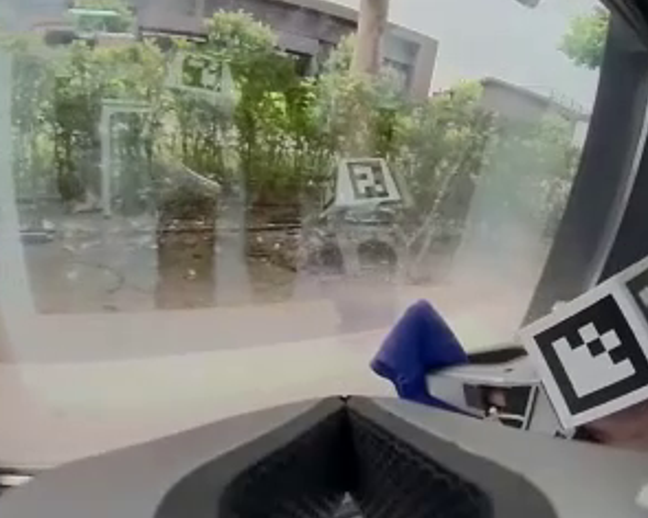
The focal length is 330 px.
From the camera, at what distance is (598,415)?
134mm

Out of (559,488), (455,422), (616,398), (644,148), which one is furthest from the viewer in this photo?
(644,148)

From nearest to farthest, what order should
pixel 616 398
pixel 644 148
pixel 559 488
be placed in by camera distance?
1. pixel 559 488
2. pixel 616 398
3. pixel 644 148

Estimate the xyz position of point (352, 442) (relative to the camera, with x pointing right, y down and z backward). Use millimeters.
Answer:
(9, 60, -101)

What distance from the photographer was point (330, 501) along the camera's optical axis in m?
0.099

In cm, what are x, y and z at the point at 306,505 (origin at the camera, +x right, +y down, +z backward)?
(-0.6, 7.4, -8.7)

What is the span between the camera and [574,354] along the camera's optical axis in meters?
0.147

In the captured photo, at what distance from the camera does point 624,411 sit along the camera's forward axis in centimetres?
13.8

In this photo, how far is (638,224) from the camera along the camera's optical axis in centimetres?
42.3

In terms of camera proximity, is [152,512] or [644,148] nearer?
[152,512]

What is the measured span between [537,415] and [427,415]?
0.446 feet

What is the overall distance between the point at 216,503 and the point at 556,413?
0.182 meters

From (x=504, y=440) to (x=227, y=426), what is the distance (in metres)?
0.076

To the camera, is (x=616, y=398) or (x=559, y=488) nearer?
(x=559, y=488)

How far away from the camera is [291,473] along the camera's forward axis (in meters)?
0.081

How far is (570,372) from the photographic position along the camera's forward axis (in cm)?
14.8

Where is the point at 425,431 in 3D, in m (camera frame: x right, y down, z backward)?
(0.027, 0.047, -0.082)

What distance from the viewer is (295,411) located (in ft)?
0.329

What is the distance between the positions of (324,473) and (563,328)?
0.145m

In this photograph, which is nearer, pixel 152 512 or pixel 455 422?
pixel 152 512

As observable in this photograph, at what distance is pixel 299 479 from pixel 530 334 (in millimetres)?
152

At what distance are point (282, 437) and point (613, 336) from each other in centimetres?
16.4

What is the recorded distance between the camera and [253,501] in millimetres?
67
